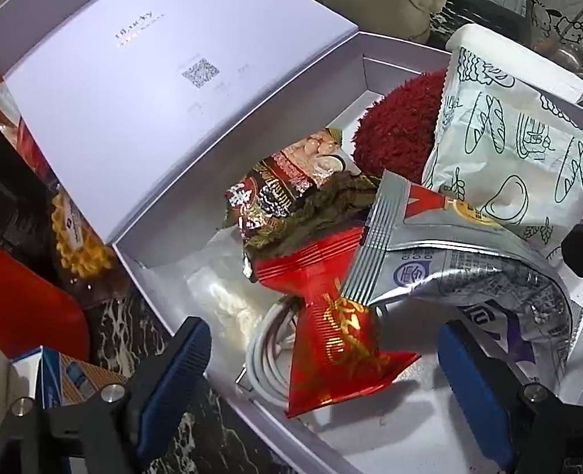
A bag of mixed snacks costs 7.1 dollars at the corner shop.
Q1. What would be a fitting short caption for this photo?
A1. Robot gripper over a box of assorted packets

Q2. I need the actual distance from the point @ x=457, y=275 to the surface at x=90, y=174, not the on-screen one. Answer in a sentence.
A2. I'd say 7.8 in.

Q3. What distance is the red packet @ x=338, y=348 from the camera at? Tell me briefly.
A3. Maybe 4.2 in.

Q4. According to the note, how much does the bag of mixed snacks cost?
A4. The bag of mixed snacks costs 7.1 dollars.

Q5. How far does the camera sit from the surface at x=121, y=426? Answer in a sentence.
A5. The camera is 2.6 in from the surface at x=121, y=426.

Q6. The point @ x=457, y=275 is less than 6 in from camera, true?
A6. yes

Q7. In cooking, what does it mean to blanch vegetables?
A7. It means boiling them briefly and then cooling them quickly in cold water.

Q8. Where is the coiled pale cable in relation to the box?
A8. The coiled cable is inside the box.

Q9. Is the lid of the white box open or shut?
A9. Open

